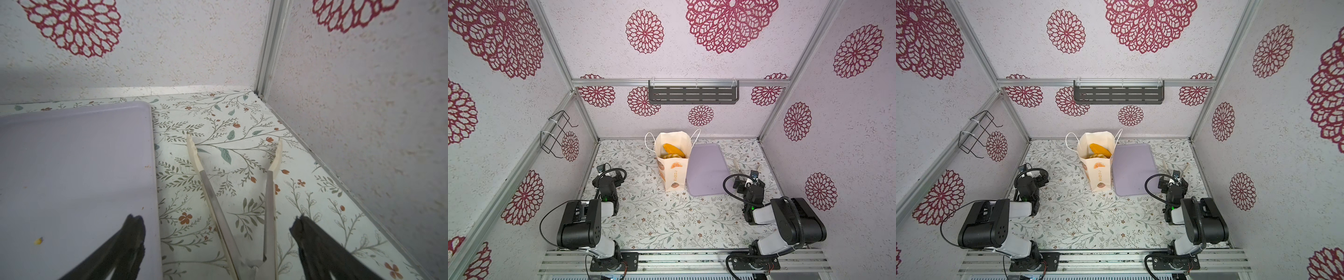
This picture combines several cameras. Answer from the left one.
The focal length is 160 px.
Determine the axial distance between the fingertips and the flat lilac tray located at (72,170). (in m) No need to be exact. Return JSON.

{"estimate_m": 0.12}

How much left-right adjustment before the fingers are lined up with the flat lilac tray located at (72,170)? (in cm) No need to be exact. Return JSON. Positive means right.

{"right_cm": -21}

